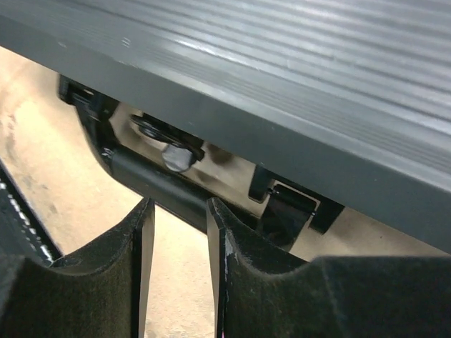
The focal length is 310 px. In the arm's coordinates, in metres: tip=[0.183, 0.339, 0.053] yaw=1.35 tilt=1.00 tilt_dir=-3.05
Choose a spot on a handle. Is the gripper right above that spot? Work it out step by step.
Handle: at (161, 184)
Where the gripper would land: (195, 201)
Gap right in the picture ~ -0.019 m
Gap up in the picture ~ 0.009 m
Picture right, in the arm's axes = (cos(yaw), sin(yaw)) = (cos(1.35), sin(1.35)) = (0.219, 0.976)
Picture up, in the arm's axes = (-sin(yaw), cos(yaw)) = (-0.976, 0.219)
Move = gap right * picture right + gap up * picture up = -0.019 * (0.219, 0.976) + 0.009 * (-0.976, 0.219) = (-0.013, -0.017) m
Goal = tip + move = (0.183, 0.339) + (-0.013, -0.017) = (0.170, 0.322) m
Length of the move = sqrt((-0.013)**2 + (-0.017)**2) = 0.021 m
Lined up (within 0.02 m)? 0.021 >= 0.02, so no
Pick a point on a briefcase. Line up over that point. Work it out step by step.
Briefcase: at (304, 81)
Where the gripper would land: (195, 201)
Gap right in the picture ~ 0.057 m
Gap up in the picture ~ 0.046 m
Picture right, in the arm's axes = (cos(yaw), sin(yaw)) = (cos(1.35), sin(1.35)) = (0.219, 0.976)
Picture up, in the arm's axes = (-sin(yaw), cos(yaw)) = (-0.976, 0.219)
Move = gap right * picture right + gap up * picture up = 0.057 * (0.219, 0.976) + 0.046 * (-0.976, 0.219) = (-0.032, 0.066) m
Goal = tip + move = (0.183, 0.339) + (-0.032, 0.066) = (0.151, 0.405) m
Length of the move = sqrt((-0.032)**2 + 0.066**2) = 0.073 m
Lined up already (within 0.02 m)? 0.073 >= 0.02, so no
